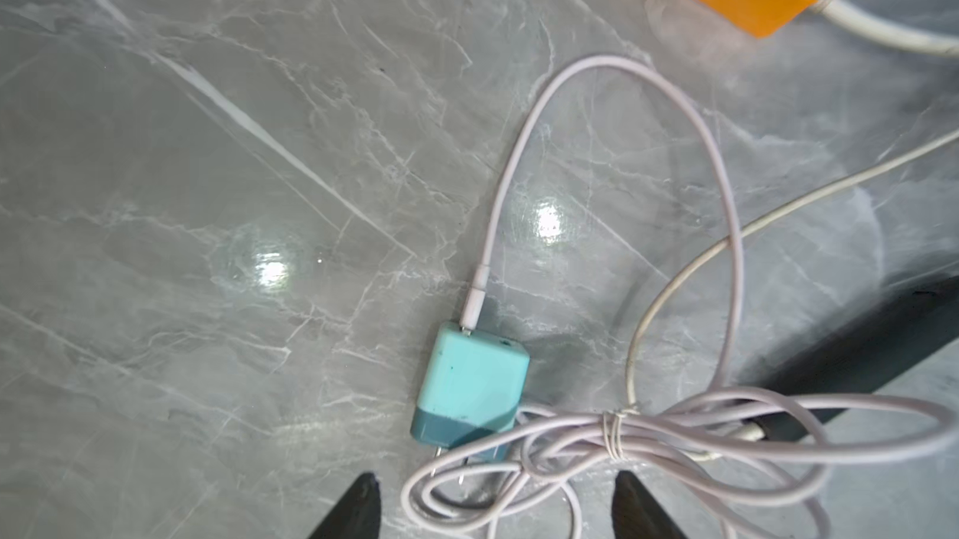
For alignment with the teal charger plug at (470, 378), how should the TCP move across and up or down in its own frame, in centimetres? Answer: 1.2 cm to the left, then 2.3 cm down
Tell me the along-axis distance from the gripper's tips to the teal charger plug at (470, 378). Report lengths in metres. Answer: 0.064 m
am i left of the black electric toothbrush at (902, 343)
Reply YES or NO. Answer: YES
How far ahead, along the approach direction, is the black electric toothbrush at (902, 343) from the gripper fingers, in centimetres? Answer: 9.2 cm
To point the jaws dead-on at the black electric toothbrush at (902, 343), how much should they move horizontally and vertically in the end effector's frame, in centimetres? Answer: 19.4 cm to the right, then 2.8 cm down
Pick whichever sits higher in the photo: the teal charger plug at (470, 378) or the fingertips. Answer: the teal charger plug at (470, 378)
